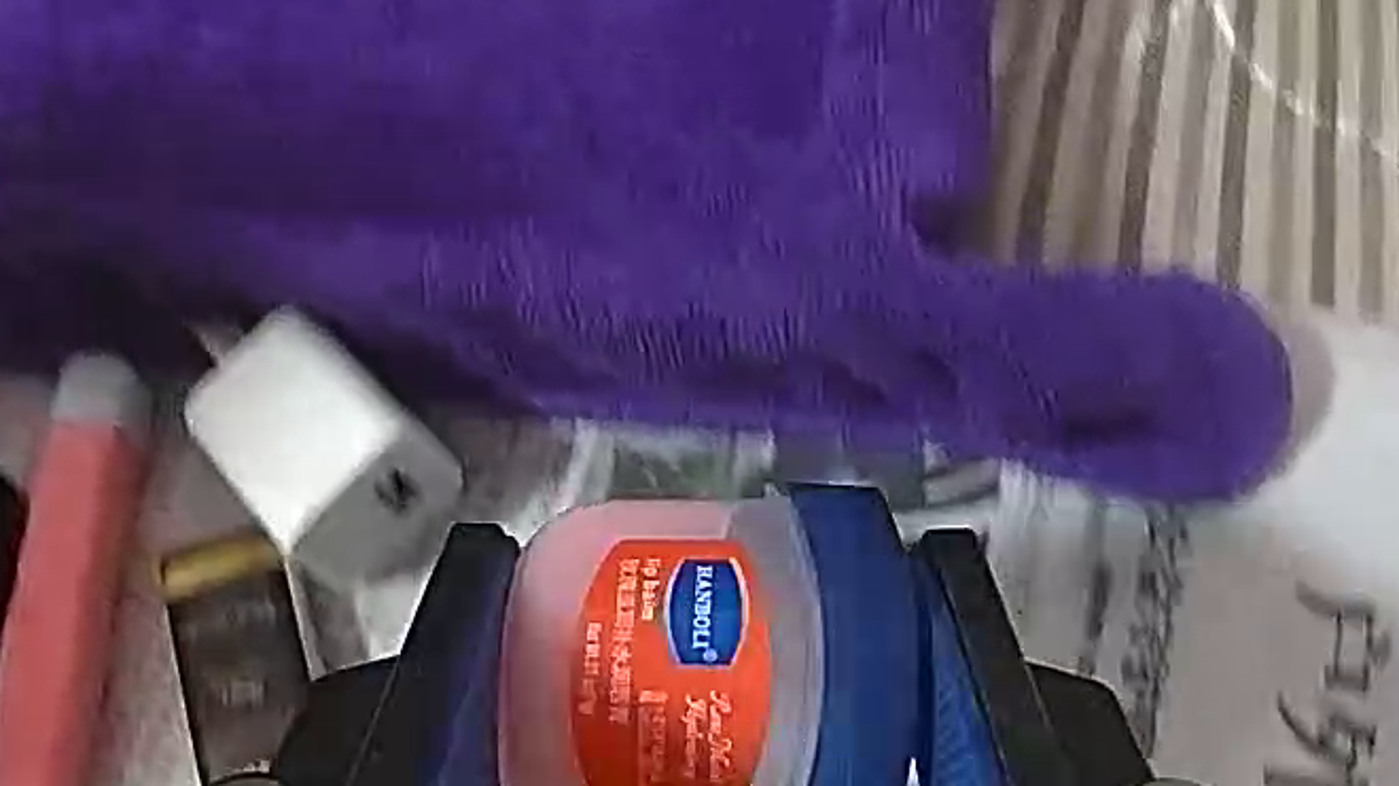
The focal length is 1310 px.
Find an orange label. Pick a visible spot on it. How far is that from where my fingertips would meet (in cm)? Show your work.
Where the fingertips would meet: at (722, 591), depth ≈ 12.9 cm
Orange label: at (666, 710), depth ≈ 10.3 cm
Ahead = object depth - fingertip depth = 10.3 - 12.9 = -2.6 cm
Right of the fingertips ≈ -0.5 cm
Down from the fingertips ≈ 0.3 cm
Distance = sqrt(ahead^2 + right^2 + down^2) = sqrt((-2.6)^2 + (-0.5)^2 + 0.3^2) = 2.7 cm
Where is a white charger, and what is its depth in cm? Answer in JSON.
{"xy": [338, 471], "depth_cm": 16.8}
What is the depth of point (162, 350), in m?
0.20
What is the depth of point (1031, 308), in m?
0.15
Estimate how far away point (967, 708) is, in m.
0.09
